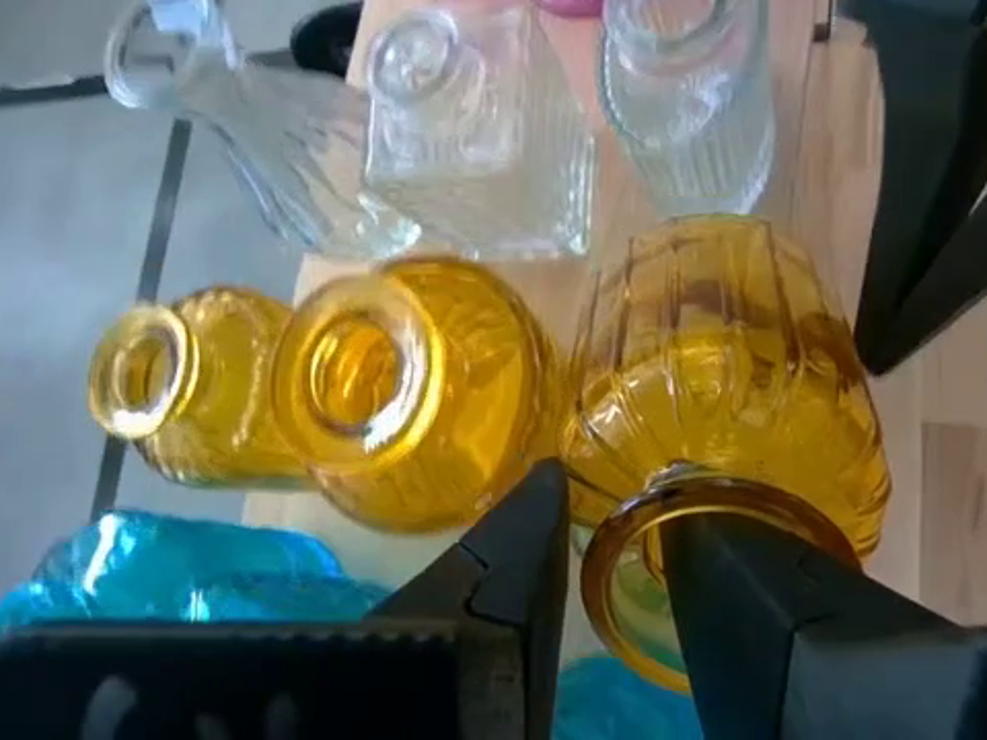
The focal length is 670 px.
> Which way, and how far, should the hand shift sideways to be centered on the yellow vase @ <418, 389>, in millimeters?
left 41
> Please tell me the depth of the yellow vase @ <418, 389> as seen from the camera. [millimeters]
142
